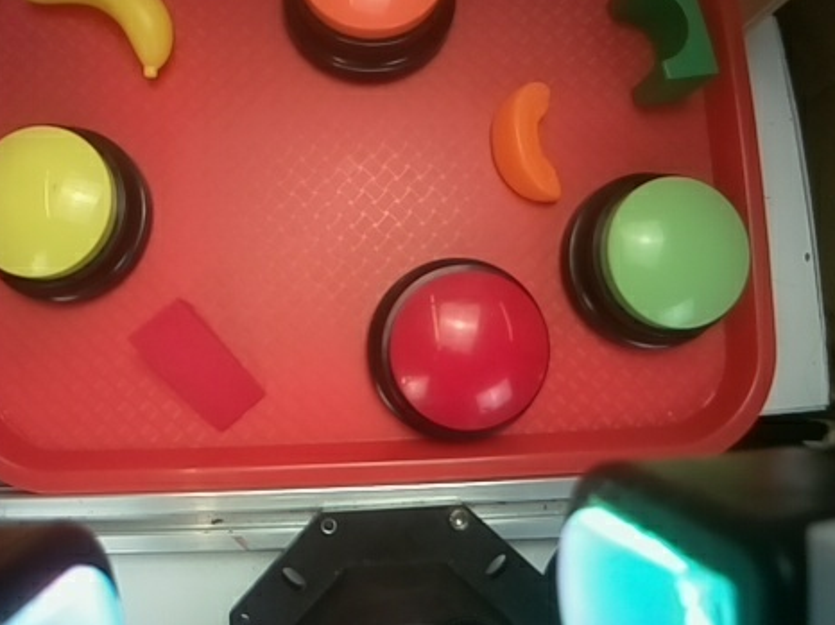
Spin the picture a full turn in its own plane. Which side of the wedge is the red button at (461, 346) on then, left or right?
A) left
B) right
B) right
Which way should the camera pan to bring the wedge to the middle of the frame: right or left?
A) right
B) left
B) left
